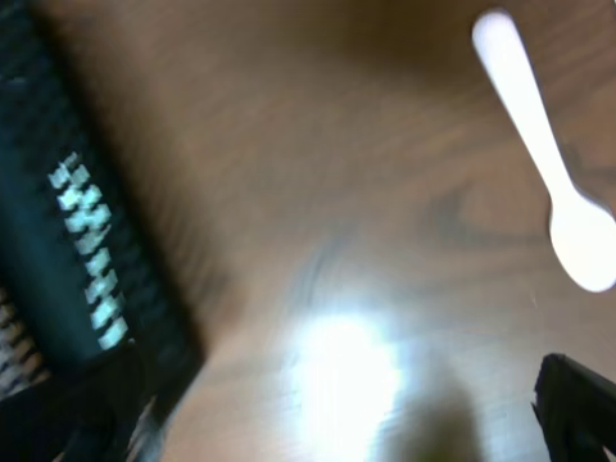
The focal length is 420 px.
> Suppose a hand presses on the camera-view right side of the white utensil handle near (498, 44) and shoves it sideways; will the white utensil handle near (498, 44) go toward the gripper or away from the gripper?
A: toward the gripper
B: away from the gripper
A
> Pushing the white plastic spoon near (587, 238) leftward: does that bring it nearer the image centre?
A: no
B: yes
B
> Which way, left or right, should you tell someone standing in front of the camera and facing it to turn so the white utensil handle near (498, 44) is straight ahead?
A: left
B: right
A
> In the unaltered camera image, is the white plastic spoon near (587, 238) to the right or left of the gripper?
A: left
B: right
B
